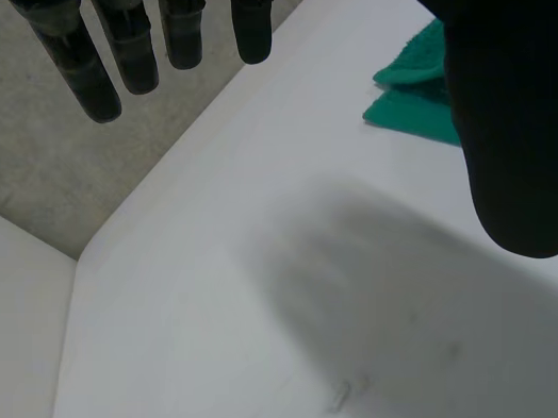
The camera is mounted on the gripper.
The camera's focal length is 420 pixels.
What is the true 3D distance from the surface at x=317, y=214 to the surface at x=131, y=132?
I get 47.7 cm.

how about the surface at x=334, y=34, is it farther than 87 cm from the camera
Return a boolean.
False

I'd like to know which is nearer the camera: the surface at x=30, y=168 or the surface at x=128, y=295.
Going with the surface at x=128, y=295.

